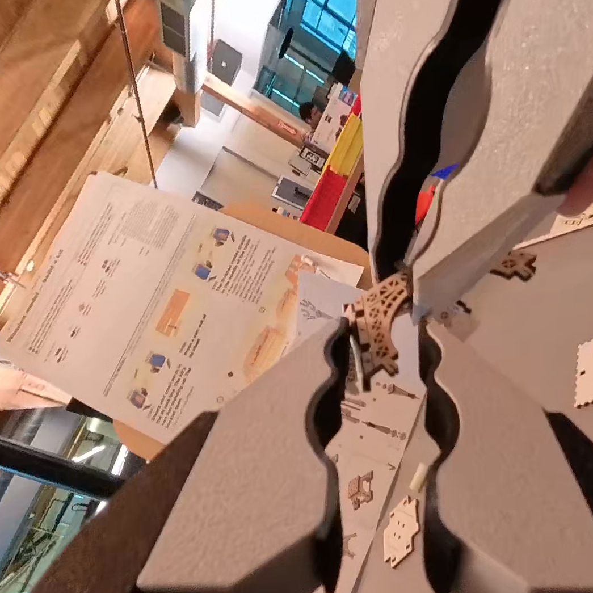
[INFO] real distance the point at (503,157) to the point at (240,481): 4 inches
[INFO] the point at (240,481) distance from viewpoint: 3 inches
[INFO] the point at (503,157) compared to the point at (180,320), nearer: the point at (503,157)
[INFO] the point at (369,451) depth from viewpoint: 18 inches
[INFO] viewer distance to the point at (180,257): 25 inches
